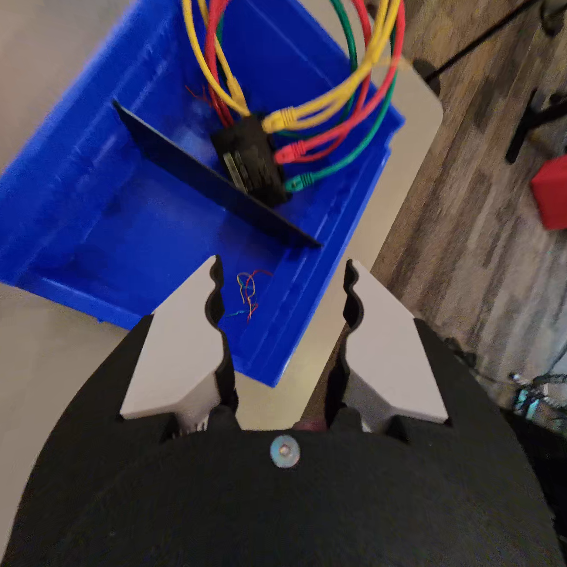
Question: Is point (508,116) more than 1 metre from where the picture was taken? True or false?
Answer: true

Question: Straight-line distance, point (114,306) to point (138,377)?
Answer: Straight-line distance, point (114,306) to point (138,377): 0.170 metres.

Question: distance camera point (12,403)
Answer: By my estimate, point (12,403) is 0.221 metres from the camera.

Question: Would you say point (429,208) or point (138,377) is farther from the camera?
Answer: Depth comparison of point (429,208) and point (138,377): the farther is point (429,208).

